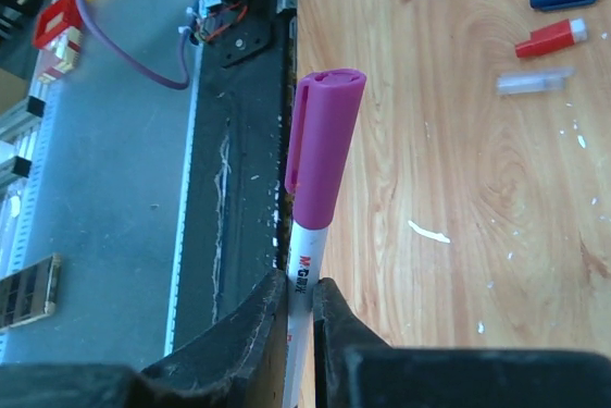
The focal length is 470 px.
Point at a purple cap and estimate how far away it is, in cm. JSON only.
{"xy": [328, 93], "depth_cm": 9.9}
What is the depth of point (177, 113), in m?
0.529
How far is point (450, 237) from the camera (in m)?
0.305
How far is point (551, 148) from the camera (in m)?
0.284
